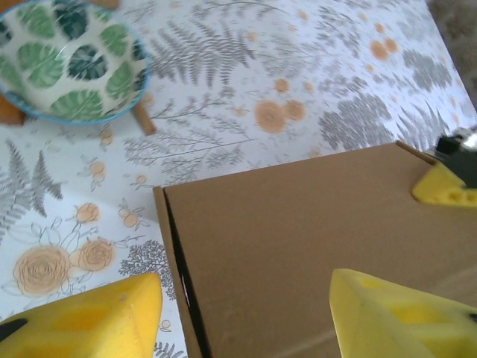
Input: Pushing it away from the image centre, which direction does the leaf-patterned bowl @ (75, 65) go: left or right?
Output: Left.
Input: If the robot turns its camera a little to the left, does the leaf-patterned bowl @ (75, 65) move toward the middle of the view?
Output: Yes.
